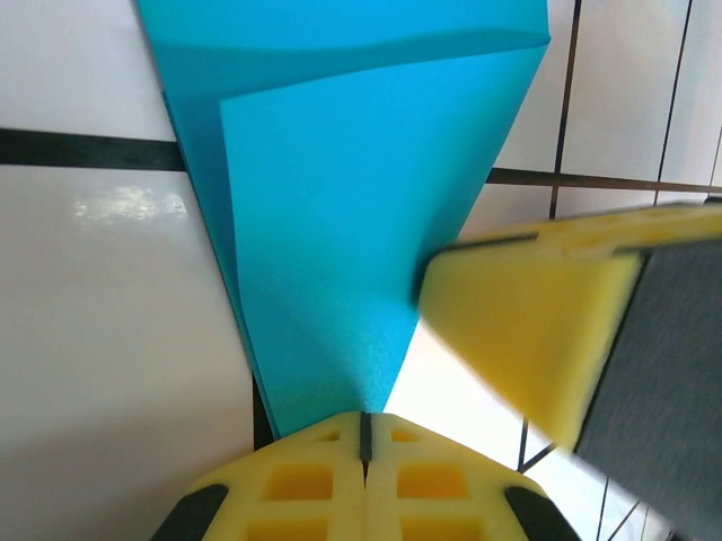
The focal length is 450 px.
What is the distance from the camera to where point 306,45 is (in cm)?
6.9

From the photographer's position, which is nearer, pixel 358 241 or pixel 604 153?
pixel 358 241

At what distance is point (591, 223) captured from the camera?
0.103 meters

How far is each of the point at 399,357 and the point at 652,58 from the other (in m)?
0.159

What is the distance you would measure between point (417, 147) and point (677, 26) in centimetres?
16.6

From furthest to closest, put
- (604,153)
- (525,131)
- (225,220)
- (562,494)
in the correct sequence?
(562,494) > (604,153) > (525,131) > (225,220)

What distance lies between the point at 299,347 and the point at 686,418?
63 mm

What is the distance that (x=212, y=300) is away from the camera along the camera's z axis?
69 millimetres

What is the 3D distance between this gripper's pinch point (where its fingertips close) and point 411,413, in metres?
0.018

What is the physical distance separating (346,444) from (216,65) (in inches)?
2.47

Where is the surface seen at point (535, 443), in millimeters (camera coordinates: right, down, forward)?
(63, 61, 159)

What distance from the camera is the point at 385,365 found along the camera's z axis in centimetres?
9.5

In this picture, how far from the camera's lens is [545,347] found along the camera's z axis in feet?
0.248

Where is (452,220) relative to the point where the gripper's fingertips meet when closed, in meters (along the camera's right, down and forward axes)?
(0.020, -0.046, 0.007)

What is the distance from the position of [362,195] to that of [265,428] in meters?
0.045

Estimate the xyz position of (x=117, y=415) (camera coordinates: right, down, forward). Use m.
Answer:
(-0.034, 0.020, 0.062)

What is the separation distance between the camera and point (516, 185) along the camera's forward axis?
12.0 centimetres

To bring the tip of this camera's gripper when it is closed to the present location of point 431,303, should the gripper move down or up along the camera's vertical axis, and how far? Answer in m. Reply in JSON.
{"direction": "up", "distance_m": 0.028}

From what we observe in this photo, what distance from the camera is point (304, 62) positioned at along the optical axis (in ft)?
0.225

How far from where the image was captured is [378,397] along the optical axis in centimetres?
9.6

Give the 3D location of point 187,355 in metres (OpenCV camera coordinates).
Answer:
(-0.026, 0.013, 0.068)

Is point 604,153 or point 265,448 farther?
point 604,153

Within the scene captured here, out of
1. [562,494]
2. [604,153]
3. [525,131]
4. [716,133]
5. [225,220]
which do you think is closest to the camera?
[225,220]

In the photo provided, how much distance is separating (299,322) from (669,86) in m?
0.197

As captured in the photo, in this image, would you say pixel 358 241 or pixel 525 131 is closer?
pixel 358 241

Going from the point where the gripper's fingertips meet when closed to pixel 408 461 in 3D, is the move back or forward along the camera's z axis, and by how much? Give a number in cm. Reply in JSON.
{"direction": "back", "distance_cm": 2.2}

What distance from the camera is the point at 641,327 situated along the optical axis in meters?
0.068
